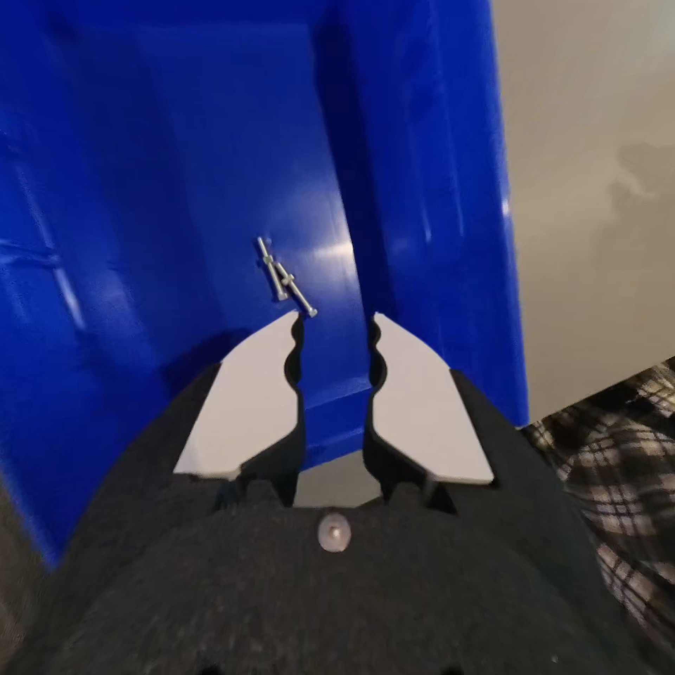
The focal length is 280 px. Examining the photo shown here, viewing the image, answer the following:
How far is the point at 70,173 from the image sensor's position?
0.509 feet

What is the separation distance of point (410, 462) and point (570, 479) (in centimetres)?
41.2

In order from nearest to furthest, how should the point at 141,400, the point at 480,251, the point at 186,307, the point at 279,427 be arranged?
the point at 279,427
the point at 480,251
the point at 141,400
the point at 186,307

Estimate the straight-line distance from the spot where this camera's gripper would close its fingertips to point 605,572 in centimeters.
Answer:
36.7

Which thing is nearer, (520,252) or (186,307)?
(186,307)

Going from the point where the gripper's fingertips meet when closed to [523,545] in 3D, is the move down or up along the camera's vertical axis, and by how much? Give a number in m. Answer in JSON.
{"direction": "down", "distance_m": 0.048}

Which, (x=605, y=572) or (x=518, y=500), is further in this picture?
(x=605, y=572)

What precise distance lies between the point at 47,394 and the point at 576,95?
0.434 meters

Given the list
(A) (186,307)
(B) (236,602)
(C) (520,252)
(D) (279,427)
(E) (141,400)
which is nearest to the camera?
(B) (236,602)

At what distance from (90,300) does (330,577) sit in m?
0.176

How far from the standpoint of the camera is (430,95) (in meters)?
0.149

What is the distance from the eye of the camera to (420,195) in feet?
0.577

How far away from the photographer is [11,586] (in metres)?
0.918

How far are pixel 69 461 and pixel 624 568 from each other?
0.441 metres

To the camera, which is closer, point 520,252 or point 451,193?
point 451,193

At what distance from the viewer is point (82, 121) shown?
16.6 cm

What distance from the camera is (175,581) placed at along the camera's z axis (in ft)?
0.142

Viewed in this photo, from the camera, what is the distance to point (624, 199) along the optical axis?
28.6cm

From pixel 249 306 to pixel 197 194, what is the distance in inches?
3.13

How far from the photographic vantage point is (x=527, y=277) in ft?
0.879

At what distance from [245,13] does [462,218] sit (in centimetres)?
18.5

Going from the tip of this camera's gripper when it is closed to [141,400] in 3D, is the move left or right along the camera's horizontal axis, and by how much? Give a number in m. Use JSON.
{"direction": "left", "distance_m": 0.117}

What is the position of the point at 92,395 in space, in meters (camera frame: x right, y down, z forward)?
(-0.117, 0.028, 0.135)

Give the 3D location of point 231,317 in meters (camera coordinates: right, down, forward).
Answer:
(-0.076, -0.014, 0.202)

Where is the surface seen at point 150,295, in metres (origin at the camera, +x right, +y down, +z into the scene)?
(-0.123, -0.027, 0.186)

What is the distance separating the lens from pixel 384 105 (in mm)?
182

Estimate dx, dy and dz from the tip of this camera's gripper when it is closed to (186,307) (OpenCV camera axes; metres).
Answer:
(-0.102, -0.010, 0.050)
